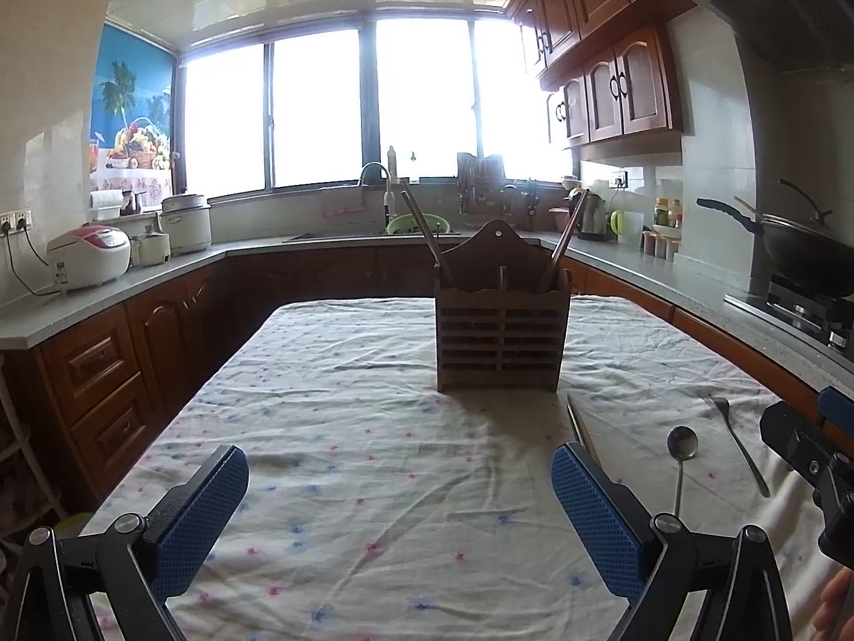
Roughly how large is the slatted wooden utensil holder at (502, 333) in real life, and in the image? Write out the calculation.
Physical span: about 19.0 cm
Edge pixels: (502, 386), (503, 221)
Span in the image = sqrt((503 - 502)^2 + (386 - 221)^2) = 165 px
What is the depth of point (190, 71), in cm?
182.1
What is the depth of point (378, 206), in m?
1.985
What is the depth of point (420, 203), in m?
1.985
